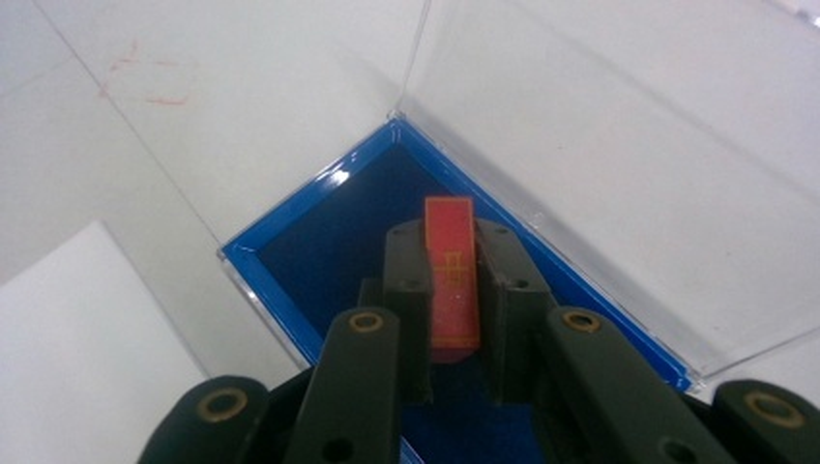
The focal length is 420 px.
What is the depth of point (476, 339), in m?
0.085
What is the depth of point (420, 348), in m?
0.078
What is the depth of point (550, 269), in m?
0.138
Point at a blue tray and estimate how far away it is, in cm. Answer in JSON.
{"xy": [302, 256], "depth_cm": 14.4}
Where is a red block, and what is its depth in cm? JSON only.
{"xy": [447, 209], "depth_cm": 9.8}
